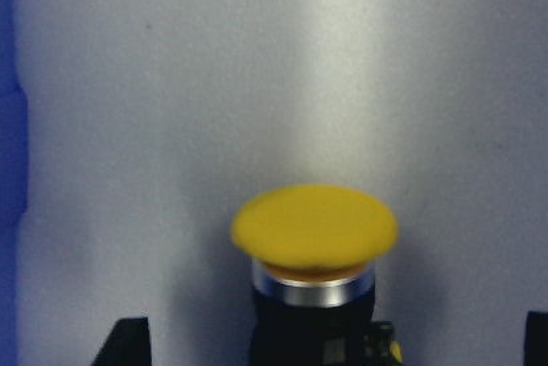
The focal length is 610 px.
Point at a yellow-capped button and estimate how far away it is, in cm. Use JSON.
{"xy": [310, 227], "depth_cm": 14.7}
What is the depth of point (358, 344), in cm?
14.2
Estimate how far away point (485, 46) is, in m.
0.160
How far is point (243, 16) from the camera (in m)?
0.160
